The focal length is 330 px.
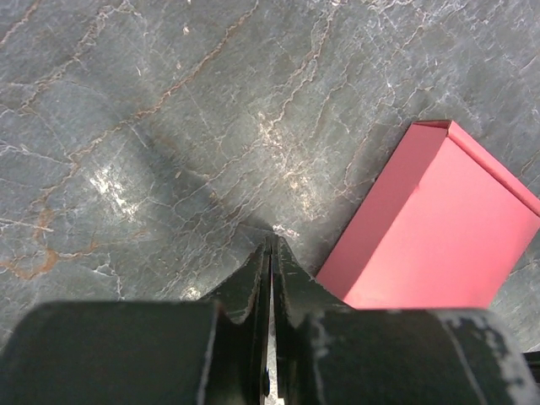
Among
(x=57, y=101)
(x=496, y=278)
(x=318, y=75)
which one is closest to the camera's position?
(x=57, y=101)

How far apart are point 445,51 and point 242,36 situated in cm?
9.5

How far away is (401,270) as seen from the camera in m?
0.145

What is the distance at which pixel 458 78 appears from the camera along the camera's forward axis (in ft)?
0.514

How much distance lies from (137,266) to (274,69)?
0.099 m

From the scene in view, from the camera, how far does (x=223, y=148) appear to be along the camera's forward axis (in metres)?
0.135

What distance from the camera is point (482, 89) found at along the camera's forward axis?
0.162 metres

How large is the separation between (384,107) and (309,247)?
73 mm

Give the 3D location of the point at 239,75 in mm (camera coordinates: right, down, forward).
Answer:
(-14, -50, 129)

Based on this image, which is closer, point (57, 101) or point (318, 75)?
point (57, 101)

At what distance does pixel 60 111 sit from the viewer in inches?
4.57

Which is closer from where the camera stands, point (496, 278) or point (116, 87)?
point (116, 87)

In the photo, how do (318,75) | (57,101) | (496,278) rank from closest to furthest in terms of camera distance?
(57,101), (318,75), (496,278)

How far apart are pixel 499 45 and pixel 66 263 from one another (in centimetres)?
21.8

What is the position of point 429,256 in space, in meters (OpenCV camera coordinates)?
(0.070, 0.024, 0.150)

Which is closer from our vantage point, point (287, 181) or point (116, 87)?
point (116, 87)

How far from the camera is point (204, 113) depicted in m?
0.130

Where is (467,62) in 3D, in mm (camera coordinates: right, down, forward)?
(91, -67, 156)

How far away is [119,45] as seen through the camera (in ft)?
0.380

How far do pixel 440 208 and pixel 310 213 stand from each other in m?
0.056

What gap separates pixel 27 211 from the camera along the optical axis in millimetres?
122

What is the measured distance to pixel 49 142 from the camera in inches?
4.63

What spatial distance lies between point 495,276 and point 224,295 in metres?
0.162
